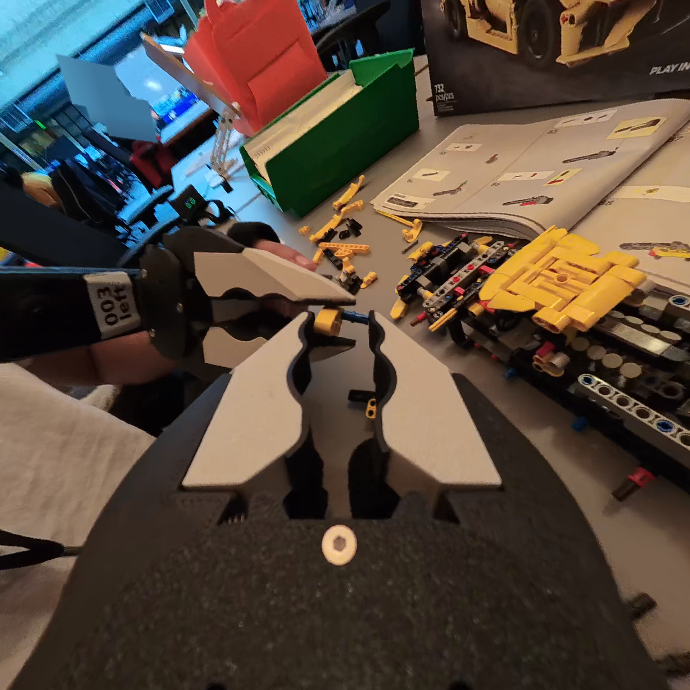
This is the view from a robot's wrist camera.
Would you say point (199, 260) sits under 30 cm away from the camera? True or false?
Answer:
true
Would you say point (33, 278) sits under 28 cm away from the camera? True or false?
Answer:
true
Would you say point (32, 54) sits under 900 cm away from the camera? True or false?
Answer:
true
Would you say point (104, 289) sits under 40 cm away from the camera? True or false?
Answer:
true
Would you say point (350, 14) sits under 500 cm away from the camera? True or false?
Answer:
true
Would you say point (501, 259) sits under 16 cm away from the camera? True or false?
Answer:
false
